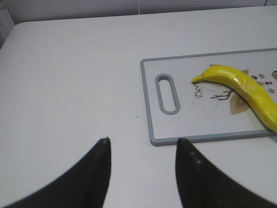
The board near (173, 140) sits 37.1 cm from the camera.
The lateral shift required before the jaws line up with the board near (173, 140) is 5.5 cm to the right.
